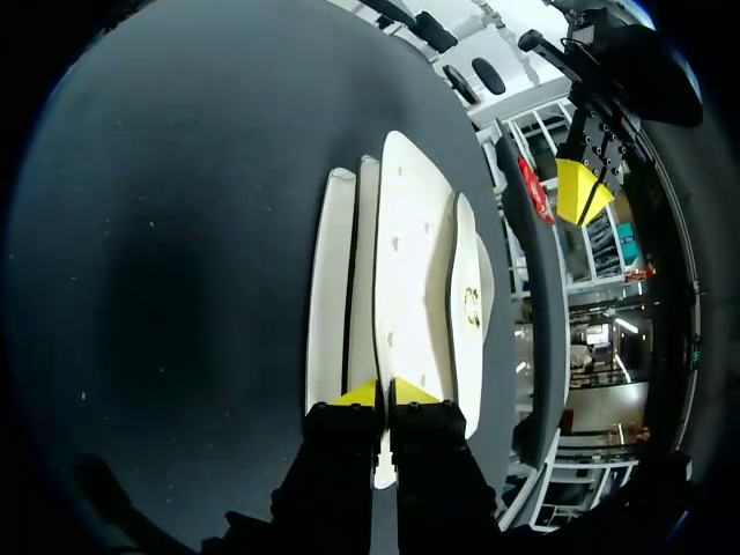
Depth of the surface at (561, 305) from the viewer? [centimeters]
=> 110 cm
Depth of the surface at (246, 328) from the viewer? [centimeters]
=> 12 cm
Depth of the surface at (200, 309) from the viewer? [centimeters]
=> 10 cm
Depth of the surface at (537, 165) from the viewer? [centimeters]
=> 271 cm
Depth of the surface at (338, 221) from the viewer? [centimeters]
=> 15 cm
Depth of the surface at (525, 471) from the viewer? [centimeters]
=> 78 cm
